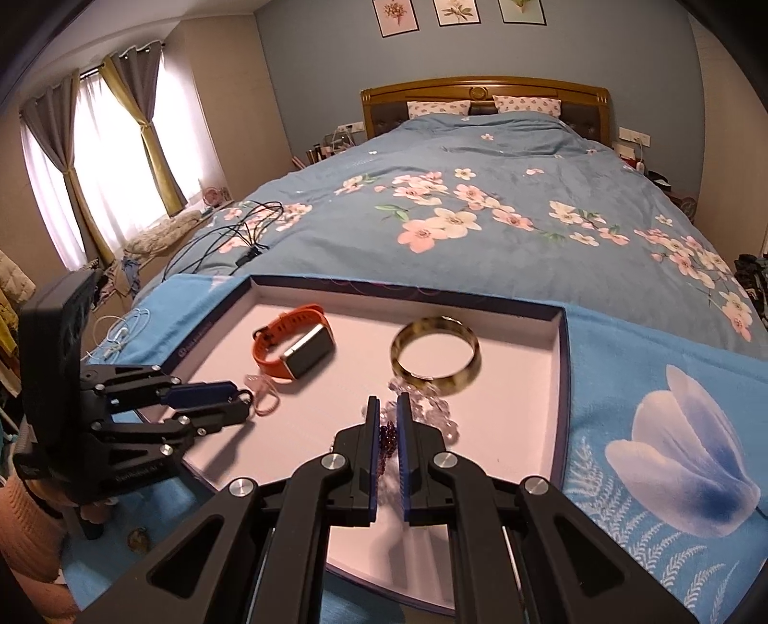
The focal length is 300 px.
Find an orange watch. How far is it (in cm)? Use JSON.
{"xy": [316, 343], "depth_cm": 21.1}
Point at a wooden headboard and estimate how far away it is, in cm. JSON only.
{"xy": [385, 104], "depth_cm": 172.3}
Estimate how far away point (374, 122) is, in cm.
186.7
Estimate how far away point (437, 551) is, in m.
0.114
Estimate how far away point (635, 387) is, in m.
0.145
